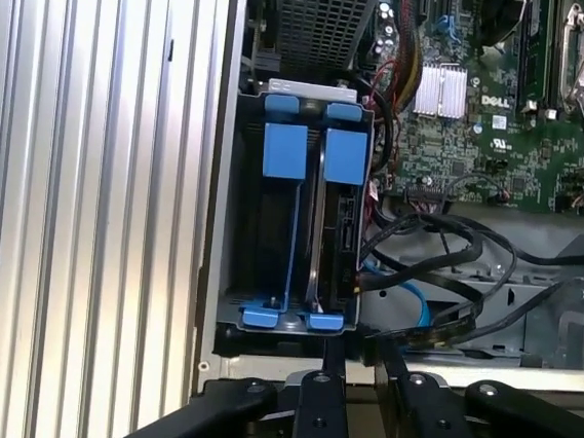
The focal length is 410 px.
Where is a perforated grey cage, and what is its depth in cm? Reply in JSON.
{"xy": [324, 12], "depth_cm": 22.6}
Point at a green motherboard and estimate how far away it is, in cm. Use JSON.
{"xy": [537, 151], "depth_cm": 36.6}
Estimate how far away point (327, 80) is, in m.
0.304
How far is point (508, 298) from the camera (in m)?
0.274
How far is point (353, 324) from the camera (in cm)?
20.2
